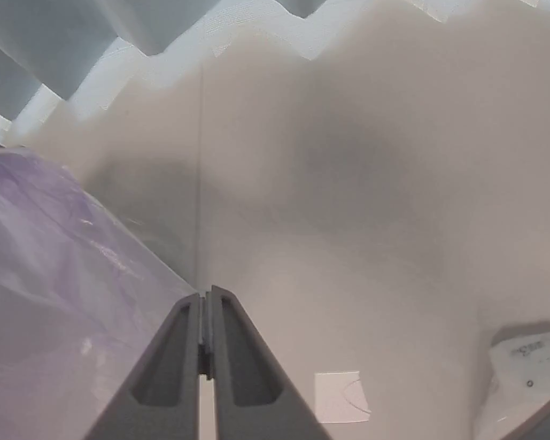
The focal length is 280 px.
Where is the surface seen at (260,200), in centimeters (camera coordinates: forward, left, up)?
(26.9, 1.4, 1.8)

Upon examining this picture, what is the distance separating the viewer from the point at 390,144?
0.256 meters

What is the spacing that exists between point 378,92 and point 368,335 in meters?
0.230

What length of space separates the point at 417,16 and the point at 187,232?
37.8cm

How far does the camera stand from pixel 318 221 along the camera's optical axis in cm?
25.5

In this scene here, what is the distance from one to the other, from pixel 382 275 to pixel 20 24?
502 mm

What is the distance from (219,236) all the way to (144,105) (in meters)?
0.221

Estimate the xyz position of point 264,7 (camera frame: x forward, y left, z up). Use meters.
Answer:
(0.322, 0.001, 0.297)

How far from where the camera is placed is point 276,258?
10.02 inches

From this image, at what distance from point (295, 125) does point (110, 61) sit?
36.1 centimetres

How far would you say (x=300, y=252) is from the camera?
25.2 cm

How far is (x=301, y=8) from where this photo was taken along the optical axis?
0.257 m

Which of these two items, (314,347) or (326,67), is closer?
(314,347)

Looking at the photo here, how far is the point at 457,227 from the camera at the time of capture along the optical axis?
23.0 cm

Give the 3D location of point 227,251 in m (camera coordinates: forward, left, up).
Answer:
(0.264, 0.044, -0.030)

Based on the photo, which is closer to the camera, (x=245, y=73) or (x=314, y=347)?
(x=314, y=347)

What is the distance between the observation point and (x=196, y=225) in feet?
0.903

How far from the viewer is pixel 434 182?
0.242 meters

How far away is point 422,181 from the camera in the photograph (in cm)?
24.4

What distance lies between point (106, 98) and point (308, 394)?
0.461 m
